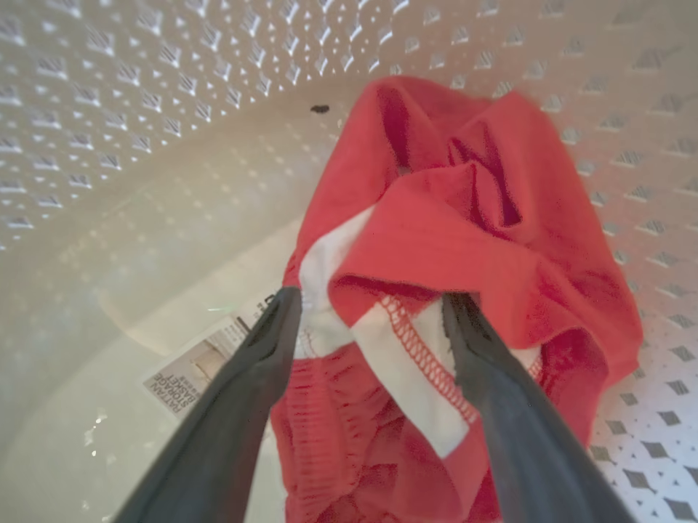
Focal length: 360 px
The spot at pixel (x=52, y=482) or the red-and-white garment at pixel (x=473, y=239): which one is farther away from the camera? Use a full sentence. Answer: Between the red-and-white garment at pixel (x=473, y=239) and the spot at pixel (x=52, y=482), the one that lies farther from the camera is the spot at pixel (x=52, y=482).
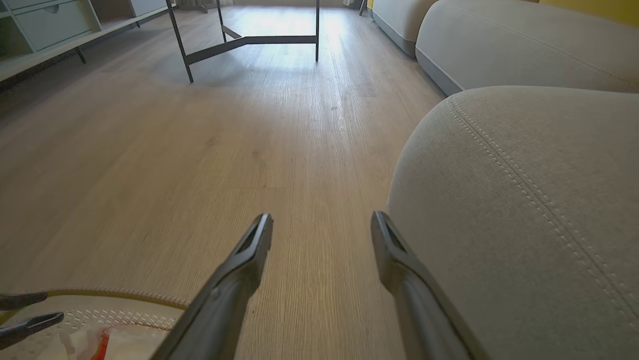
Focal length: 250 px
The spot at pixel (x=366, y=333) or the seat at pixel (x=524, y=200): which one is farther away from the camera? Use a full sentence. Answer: Between the seat at pixel (x=524, y=200) and the spot at pixel (x=366, y=333), the one that lies farther from the camera is the spot at pixel (x=366, y=333).
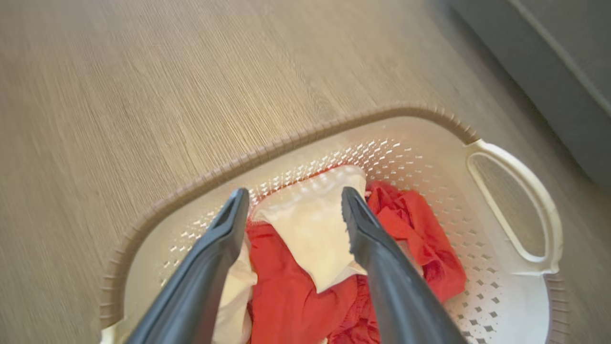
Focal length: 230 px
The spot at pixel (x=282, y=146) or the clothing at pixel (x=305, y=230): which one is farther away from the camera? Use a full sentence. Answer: Between the clothing at pixel (x=305, y=230) and the spot at pixel (x=282, y=146), the one that lies farther from the camera is the clothing at pixel (x=305, y=230).
